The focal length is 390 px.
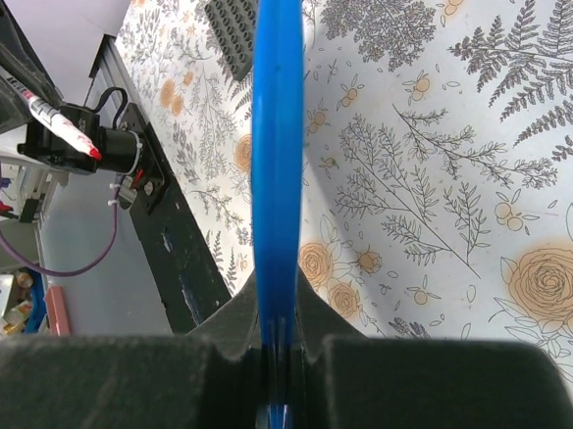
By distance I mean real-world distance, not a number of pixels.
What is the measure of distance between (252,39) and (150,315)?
1.231 ft

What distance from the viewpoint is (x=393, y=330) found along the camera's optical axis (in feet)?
0.890

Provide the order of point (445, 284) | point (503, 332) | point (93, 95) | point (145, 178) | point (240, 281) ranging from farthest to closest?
point (93, 95)
point (145, 178)
point (240, 281)
point (445, 284)
point (503, 332)

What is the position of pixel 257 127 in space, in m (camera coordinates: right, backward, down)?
(-0.005, -0.064, -0.014)

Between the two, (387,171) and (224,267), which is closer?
(387,171)

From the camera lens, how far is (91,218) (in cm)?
71.4

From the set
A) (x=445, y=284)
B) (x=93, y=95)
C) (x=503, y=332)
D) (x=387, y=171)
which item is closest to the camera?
(x=503, y=332)

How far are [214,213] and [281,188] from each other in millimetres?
378

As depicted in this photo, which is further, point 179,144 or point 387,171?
point 179,144

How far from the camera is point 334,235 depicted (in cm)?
31.6

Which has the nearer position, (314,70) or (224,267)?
(314,70)

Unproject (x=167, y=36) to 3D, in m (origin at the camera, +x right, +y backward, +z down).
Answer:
(-0.173, -0.557, -0.258)

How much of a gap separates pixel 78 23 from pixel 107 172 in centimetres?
28.0

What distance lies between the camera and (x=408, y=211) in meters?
0.272

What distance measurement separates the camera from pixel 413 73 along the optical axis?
0.916ft

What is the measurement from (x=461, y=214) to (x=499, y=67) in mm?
94

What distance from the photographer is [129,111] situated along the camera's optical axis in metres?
0.620

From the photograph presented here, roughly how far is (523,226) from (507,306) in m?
0.047

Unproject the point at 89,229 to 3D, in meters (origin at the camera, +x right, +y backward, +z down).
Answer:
(-0.370, -0.718, 0.029)

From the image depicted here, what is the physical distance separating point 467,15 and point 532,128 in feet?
0.300

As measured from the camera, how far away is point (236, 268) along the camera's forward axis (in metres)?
0.399

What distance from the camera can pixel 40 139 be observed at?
1.519 feet

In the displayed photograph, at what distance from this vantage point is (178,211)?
19.41 inches
